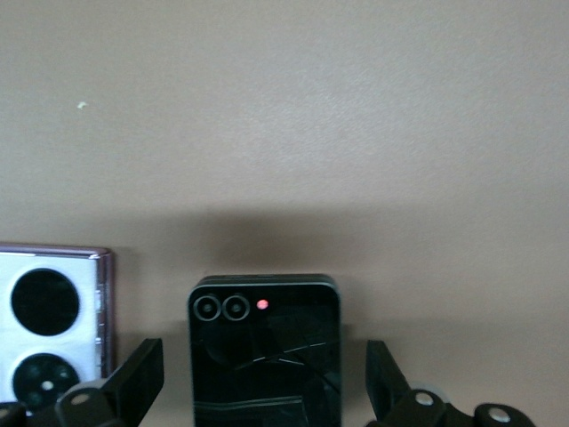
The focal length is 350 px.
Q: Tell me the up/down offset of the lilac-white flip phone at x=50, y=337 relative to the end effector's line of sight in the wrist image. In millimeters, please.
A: The lilac-white flip phone at x=50, y=337 is 7 mm up.
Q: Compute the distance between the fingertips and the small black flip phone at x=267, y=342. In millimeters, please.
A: approx 5 mm
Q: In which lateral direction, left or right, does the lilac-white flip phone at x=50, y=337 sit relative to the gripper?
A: From what I can see, left.
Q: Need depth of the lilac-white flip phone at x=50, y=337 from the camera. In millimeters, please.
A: That's 159 mm.
